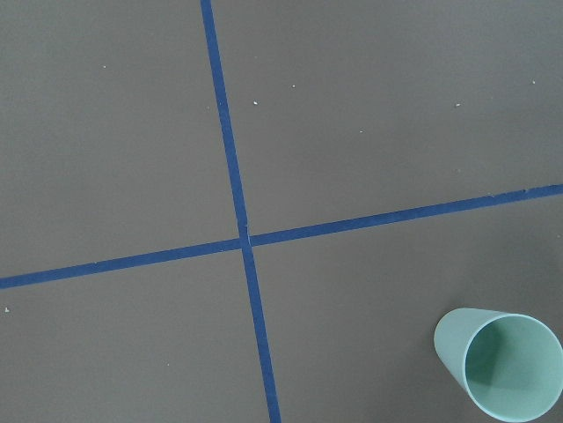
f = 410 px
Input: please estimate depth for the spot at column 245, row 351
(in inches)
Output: about 14.5 in
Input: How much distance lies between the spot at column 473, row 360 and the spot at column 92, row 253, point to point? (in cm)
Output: about 35.3 cm
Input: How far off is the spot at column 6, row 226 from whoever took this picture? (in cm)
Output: about 36.9 cm
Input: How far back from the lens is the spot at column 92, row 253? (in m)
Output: about 0.369 m
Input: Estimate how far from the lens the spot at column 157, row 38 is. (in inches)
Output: about 14.9 in
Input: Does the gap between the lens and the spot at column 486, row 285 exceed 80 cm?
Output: no
